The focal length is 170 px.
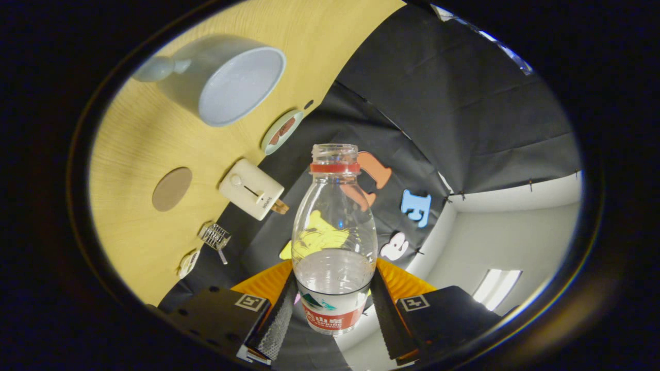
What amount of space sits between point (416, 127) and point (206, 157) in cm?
106.9

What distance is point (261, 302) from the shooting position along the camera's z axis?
0.204ft

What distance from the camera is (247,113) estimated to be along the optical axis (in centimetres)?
11.6

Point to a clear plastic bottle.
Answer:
(334,237)

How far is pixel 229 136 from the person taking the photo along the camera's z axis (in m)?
0.268

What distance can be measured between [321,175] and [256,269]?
88.8cm

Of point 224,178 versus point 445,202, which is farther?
point 445,202

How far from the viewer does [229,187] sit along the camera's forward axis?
0.358 m

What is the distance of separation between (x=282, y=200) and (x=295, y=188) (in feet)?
0.296

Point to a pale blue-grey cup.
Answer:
(227, 77)

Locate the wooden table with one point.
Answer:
(133, 155)

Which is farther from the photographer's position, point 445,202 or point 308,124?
point 445,202

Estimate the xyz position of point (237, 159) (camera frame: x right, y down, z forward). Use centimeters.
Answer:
(-26.6, -10.0, 40.2)

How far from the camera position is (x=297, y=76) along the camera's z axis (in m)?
0.286

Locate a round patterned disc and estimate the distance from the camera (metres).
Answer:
(281, 132), 0.541 metres

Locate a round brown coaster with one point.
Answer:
(172,188)

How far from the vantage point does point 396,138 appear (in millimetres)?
1004

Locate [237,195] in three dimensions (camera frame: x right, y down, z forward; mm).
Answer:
(-241, 9, 368)

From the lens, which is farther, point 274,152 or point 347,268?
point 274,152

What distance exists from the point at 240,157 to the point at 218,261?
66.7cm

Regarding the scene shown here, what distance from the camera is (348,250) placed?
0.094 m

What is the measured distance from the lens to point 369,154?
37.21 inches
